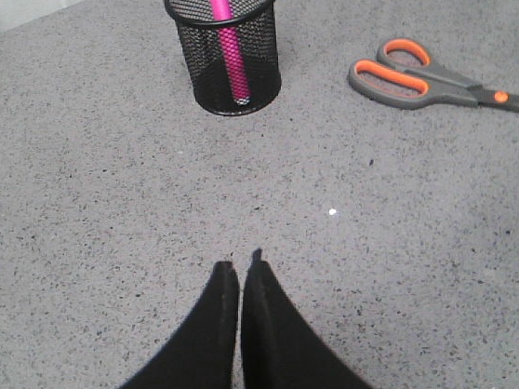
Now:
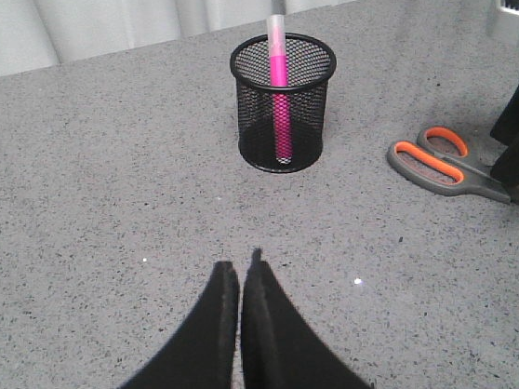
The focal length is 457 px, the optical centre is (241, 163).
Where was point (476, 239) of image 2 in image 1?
[447, 149]
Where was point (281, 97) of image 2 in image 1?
[225, 31]
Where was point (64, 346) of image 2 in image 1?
[40, 330]
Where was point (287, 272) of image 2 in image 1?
[261, 215]
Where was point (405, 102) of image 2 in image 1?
[361, 19]
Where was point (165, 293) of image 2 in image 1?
[137, 258]
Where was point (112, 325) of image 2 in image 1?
[86, 300]
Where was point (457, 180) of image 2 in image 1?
[421, 91]
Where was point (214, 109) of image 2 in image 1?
[162, 59]
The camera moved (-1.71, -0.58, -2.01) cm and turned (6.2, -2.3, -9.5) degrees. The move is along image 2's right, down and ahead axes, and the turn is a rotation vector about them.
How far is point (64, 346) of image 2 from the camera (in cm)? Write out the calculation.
Same point in image 1: (40, 330)
Lens distortion: small
With the camera's turn undone = (40, 330) rotated by (-6.2, 2.3, 9.5) degrees = (24, 349)
Disparity in x = 24 − 64 = -40 px
Pixels from centre = 24 − 241 = -217 px
Depth = (focal length × move right − pixels from centre × move ahead) ÷ disparity = (457 × (-1.71) − (-217) × (-2.01)) ÷ (-40) = (-781.47 − 436.17) ÷ (-40) = -1217.64 ÷ (-40) = 30.4 cm
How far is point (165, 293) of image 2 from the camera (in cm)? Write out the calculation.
Same point in image 1: (137, 258)
Lens distortion: small
With the camera's turn undone = (137, 258) rotated by (-6.2, 2.3, 9.5) degrees = (135, 292)
Disparity in x = 135 − 165 = -30 px
Pixels from centre = 135 − 241 = -106 px
Depth = (focal length × move right − pixels from centre × move ahead) ÷ disparity = (457 × (-1.71) − (-106) × (-2.01)) ÷ (-30) = (-781.47 − 213.06) ÷ (-30) = -994.53 ÷ (-30) = 33.2 cm
